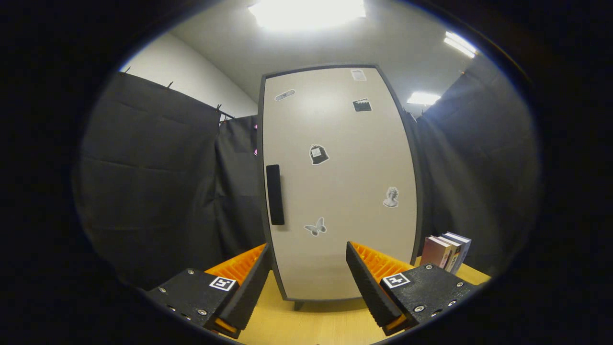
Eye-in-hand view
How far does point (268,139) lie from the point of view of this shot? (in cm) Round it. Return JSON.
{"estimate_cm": 34}
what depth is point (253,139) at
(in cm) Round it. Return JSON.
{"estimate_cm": 119}
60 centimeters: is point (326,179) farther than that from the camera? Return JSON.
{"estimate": false}
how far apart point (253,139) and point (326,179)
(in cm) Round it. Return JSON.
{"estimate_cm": 107}
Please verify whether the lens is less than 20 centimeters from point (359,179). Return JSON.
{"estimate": false}
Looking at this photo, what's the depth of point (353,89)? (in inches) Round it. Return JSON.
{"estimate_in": 13}
